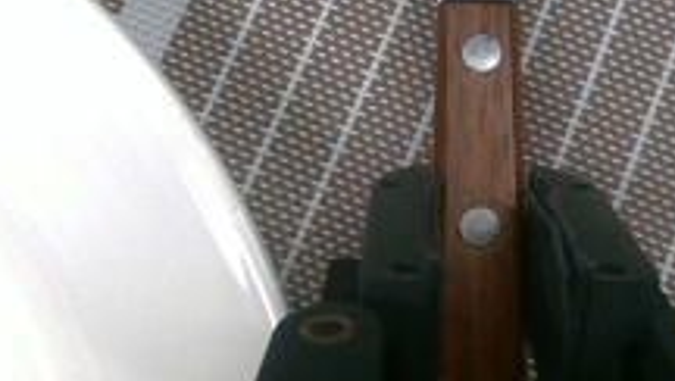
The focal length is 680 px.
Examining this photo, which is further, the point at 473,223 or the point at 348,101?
the point at 348,101

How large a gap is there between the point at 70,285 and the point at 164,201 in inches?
0.77

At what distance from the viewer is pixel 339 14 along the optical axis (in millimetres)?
129

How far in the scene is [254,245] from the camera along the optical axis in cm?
8.8

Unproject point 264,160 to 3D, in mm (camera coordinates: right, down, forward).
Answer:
(-13, -5, 128)

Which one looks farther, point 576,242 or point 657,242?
point 657,242

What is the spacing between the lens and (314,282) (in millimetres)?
124

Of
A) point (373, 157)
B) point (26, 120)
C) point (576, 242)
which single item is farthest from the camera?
point (373, 157)

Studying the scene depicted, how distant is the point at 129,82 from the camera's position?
0.094 m

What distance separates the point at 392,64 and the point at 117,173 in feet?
0.181

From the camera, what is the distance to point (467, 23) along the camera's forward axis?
0.101 metres

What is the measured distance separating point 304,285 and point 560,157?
52 millimetres

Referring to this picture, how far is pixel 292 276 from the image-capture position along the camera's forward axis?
0.125 m

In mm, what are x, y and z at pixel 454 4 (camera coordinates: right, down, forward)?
(18, -28, 102)

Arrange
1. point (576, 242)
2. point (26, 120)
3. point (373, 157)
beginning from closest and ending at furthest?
point (576, 242) < point (26, 120) < point (373, 157)

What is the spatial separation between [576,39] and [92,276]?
0.091m

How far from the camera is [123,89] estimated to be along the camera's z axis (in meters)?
0.094

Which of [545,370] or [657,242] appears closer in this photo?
[545,370]

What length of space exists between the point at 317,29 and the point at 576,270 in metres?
0.075

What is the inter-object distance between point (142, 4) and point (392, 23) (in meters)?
0.047

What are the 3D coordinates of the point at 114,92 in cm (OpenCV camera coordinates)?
(-2.9, -1.3, 9.5)

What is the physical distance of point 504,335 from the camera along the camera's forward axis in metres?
0.089

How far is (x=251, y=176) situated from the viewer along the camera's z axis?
128mm
